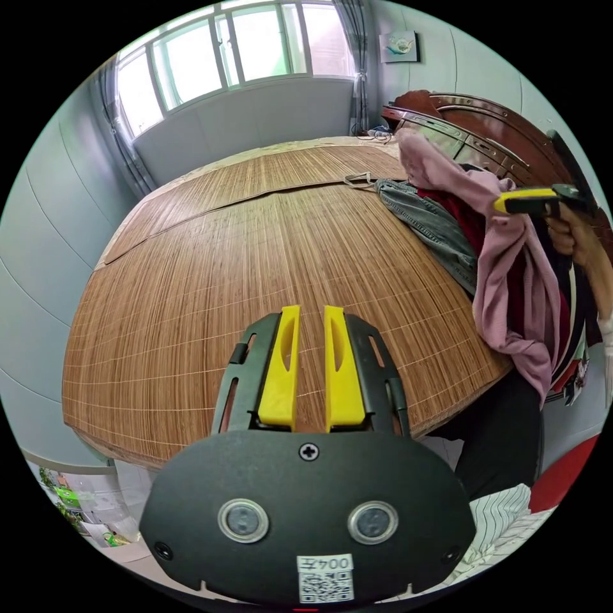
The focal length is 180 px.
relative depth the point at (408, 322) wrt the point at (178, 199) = -53 centimetres
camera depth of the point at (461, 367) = 35 centimetres
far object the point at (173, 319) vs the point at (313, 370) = the point at (173, 319)
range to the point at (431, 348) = 38 centimetres
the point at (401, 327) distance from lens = 41 centimetres
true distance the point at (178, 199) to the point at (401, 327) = 154 centimetres
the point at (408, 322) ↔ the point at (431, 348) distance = 9 centimetres
